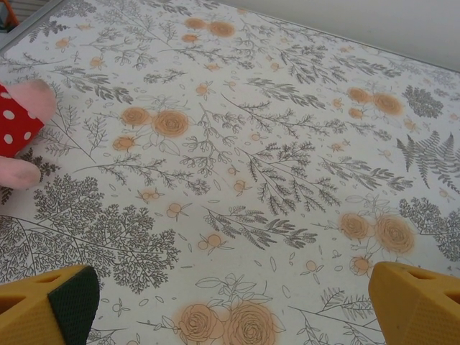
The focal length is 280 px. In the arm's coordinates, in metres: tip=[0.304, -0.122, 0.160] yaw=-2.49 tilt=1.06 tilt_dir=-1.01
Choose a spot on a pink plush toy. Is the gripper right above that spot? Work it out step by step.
Pink plush toy: pixel (21, 136)
Spot straight below the gripper: (202, 328)
Gap right in the picture ≈ -0.171 m
Gap up in the picture ≈ 0.144 m
Picture right, in the arm's axes = (cos(yaw), sin(yaw)) = (cos(-2.49), sin(-2.49)) = (-0.795, -0.606)
Picture up, in the arm's axes = (-sin(yaw), cos(yaw)) = (0.606, -0.795)
Move = gap right * picture right + gap up * picture up = -0.171 * (-0.795, -0.606) + 0.144 * (0.606, -0.795) = (0.223, -0.011) m
New position = tip + move = (0.304, -0.122) + (0.223, -0.011) = (0.527, -0.133) m
Length of the move = sqrt(0.223^2 + (-0.011)^2) = 0.223 m
Lined up (within 0.02 m)? 0.223 >= 0.02, so no
